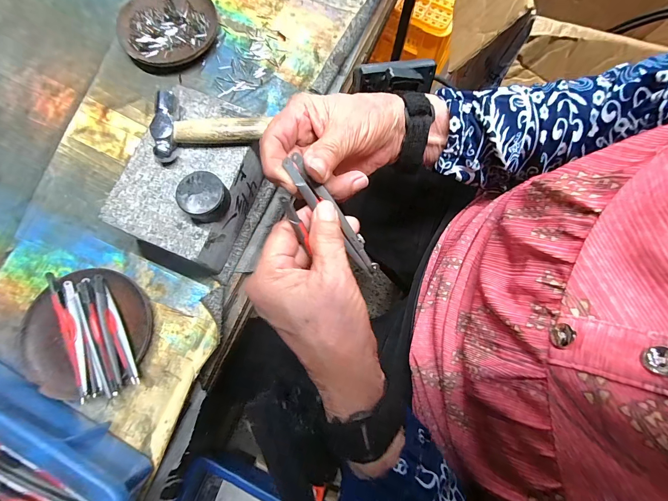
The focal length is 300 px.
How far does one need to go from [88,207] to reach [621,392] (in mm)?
442

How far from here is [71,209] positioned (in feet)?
1.059

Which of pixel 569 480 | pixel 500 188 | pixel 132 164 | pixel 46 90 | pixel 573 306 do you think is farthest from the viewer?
pixel 46 90

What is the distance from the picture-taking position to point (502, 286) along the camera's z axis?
213 millimetres

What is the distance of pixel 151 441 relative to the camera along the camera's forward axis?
270 millimetres

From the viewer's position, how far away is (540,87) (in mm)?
260

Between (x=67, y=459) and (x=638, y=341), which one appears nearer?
(x=638, y=341)

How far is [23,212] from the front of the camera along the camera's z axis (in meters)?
0.319

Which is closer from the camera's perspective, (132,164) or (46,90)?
(132,164)

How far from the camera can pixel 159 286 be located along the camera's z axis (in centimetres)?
30.5

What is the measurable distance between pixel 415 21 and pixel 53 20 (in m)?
0.720

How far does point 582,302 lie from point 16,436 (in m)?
0.361

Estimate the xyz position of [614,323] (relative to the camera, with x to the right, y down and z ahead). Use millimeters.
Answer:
(133, 35, 144)

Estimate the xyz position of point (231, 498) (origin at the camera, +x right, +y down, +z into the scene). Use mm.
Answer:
(-156, 375, 460)

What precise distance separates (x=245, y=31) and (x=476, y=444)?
48.1 centimetres

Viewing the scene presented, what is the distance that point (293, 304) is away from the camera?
17.0 centimetres

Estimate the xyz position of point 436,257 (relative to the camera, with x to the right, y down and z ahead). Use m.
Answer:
(0.108, 0.007, 0.321)

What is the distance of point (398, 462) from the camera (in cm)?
16.6

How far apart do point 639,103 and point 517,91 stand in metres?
0.080

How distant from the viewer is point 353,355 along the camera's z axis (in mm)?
164

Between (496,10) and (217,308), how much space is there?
451 mm

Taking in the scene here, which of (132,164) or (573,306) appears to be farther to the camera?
(132,164)

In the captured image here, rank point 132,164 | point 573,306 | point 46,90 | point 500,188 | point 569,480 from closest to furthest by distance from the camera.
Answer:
point 569,480
point 573,306
point 132,164
point 500,188
point 46,90
